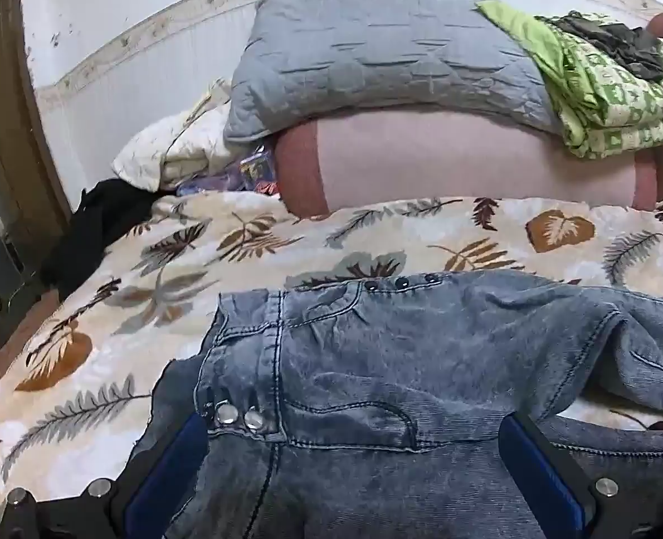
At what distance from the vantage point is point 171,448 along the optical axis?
79 millimetres

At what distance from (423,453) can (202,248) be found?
0.42 m

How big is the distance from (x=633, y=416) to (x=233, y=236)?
1.829 feet

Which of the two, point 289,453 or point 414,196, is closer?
point 289,453

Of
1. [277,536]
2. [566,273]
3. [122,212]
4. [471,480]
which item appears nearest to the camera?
[277,536]

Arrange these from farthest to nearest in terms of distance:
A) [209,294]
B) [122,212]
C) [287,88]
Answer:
[122,212]
[287,88]
[209,294]

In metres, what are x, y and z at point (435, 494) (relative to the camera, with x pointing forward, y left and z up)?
(0.163, -0.061, -0.132)

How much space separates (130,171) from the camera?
631 mm

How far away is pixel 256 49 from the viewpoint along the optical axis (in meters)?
0.56

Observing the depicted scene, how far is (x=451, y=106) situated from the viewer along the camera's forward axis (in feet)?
1.74

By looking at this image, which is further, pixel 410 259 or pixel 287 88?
pixel 287 88

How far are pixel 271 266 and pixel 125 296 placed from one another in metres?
0.22

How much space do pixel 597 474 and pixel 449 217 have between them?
1.398 feet

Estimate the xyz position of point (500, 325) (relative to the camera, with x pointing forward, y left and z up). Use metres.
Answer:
(0.252, -0.138, -0.043)

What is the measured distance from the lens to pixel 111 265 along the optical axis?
1.869 feet

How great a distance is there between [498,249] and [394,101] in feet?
1.04

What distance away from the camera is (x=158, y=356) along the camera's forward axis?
0.33 metres

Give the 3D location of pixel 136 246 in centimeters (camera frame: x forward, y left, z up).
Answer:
(60.3, 38.7, 5.7)

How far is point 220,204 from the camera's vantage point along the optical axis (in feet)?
2.00

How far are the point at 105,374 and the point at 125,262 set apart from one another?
31.2cm

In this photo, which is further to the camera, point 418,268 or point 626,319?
point 418,268

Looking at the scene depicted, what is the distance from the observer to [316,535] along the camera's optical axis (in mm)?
143

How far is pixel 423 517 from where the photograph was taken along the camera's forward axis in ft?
0.49
